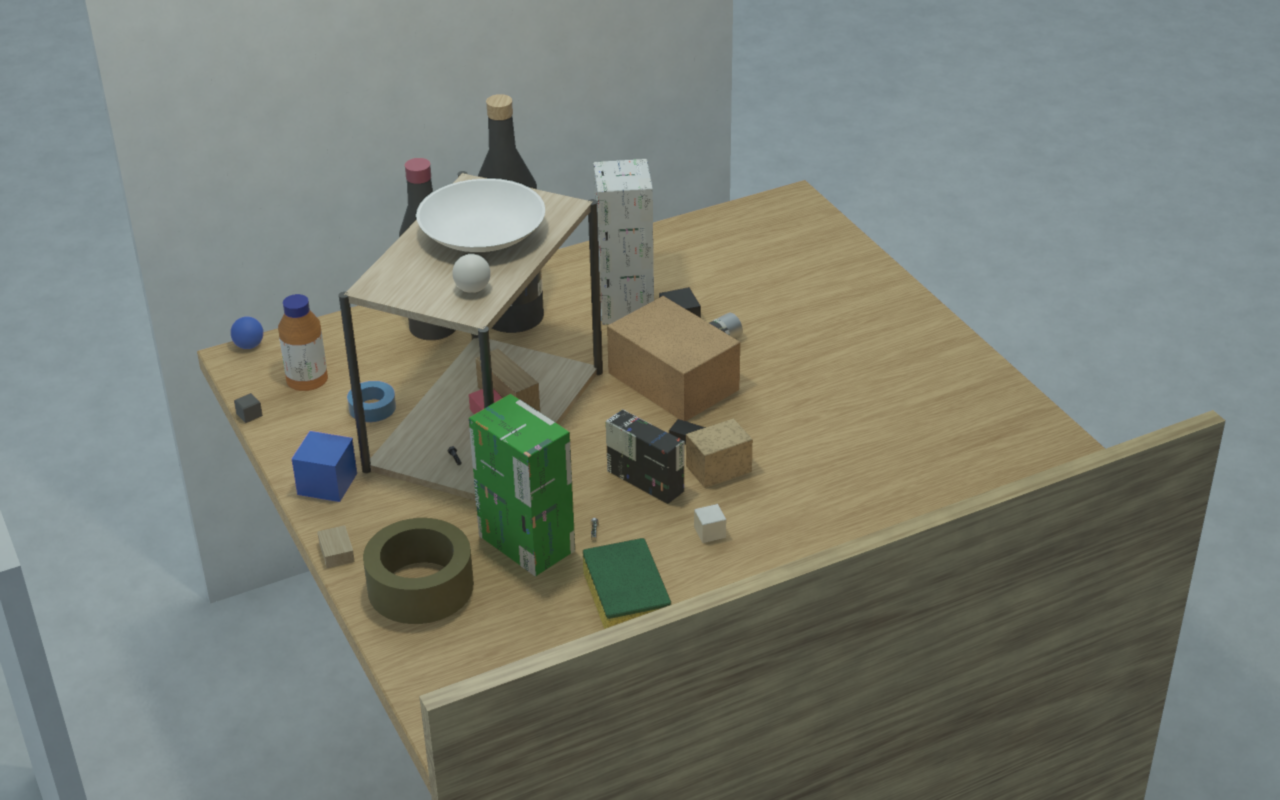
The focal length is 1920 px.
1. Find the depth of the bowl located at (x=481, y=214). Give it in metres.
about 2.13 meters
2. How far apart are the bowl located at (x=481, y=214) and the box located at (x=673, y=358) in real space, point to point, in metres?
about 0.28 meters
3. Measure the straight-line distance from the spot at pixel (x=453, y=590) to the ball located at (x=471, y=273). Give it in metres.
about 0.33 meters
4. Depth comparison between the ball located at (x=471, y=273) and the spot at pixel (x=312, y=608): which is farther?
the spot at pixel (x=312, y=608)
5. Give me the depth of the box located at (x=673, y=358). Give it in metres.
about 2.20 meters
